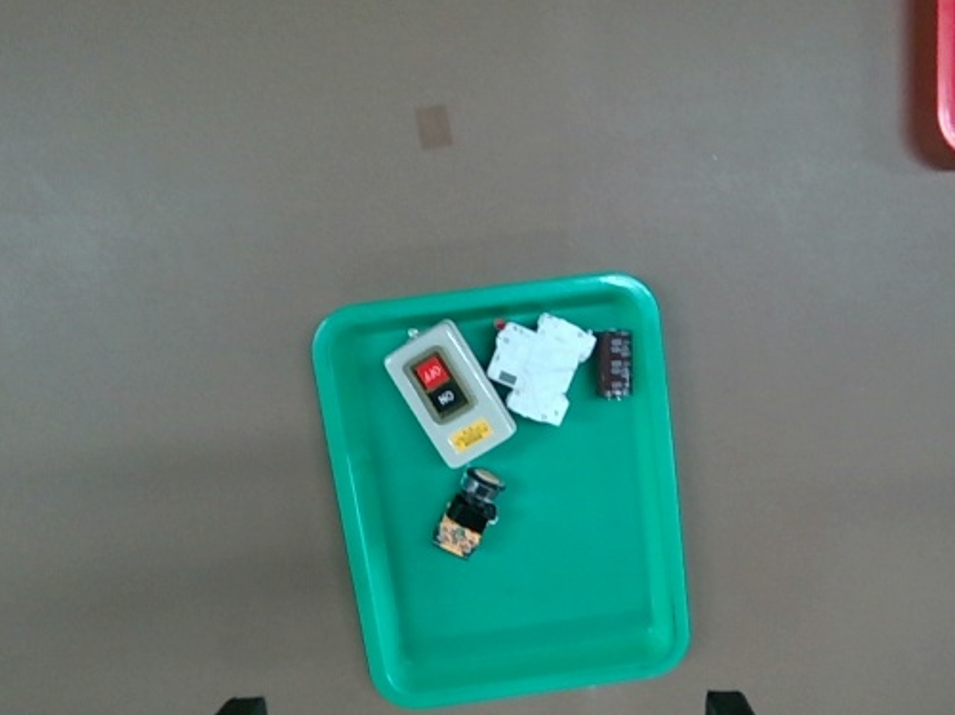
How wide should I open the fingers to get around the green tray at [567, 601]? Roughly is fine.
I'd estimate 10in.

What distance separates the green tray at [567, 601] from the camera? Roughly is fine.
Estimated at 25in.

